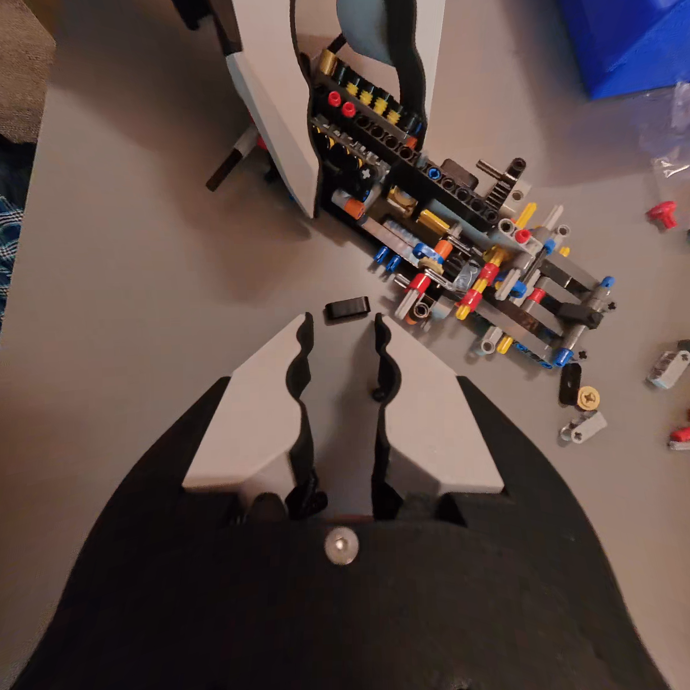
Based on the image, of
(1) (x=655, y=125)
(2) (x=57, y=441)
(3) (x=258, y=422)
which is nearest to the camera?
(3) (x=258, y=422)

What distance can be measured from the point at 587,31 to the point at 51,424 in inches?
14.11

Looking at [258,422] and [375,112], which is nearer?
[258,422]

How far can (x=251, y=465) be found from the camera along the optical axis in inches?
2.61

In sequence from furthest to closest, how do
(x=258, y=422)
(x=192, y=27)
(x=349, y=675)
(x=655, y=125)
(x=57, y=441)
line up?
(x=655, y=125) → (x=57, y=441) → (x=192, y=27) → (x=258, y=422) → (x=349, y=675)

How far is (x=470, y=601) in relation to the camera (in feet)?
0.14

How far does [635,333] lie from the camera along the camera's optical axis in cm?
16.6

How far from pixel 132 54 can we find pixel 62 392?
191 millimetres

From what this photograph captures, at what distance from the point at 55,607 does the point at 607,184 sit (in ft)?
1.20

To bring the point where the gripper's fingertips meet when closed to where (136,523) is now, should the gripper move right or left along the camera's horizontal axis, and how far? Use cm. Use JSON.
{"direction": "left", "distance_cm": 4.1}

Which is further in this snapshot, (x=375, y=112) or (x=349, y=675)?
(x=375, y=112)

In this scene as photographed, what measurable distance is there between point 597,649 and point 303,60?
8.45 inches

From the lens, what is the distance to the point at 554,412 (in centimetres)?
15.9

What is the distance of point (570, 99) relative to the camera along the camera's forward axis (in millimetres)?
177

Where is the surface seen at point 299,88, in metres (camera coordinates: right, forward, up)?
(-0.017, 0.107, 0.095)

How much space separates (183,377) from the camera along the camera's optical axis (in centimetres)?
14.9

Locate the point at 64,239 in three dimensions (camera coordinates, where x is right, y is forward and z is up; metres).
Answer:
(-0.147, 0.152, 0.055)

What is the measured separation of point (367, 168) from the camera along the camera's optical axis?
0.13m

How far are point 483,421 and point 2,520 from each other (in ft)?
0.71

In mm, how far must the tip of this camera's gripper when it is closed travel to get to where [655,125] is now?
226

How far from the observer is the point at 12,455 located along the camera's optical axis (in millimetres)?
140

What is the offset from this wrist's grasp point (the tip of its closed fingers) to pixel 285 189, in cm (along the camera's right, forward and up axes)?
(-3.4, 1.0, 7.2)

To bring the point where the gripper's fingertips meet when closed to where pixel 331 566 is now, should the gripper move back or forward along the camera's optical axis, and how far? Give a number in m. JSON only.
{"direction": "back", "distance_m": 0.106}

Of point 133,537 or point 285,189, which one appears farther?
point 285,189

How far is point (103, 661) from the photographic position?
38 mm

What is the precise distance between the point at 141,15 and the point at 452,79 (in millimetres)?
184

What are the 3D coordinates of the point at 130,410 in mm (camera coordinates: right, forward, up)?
(-108, 146, -33)
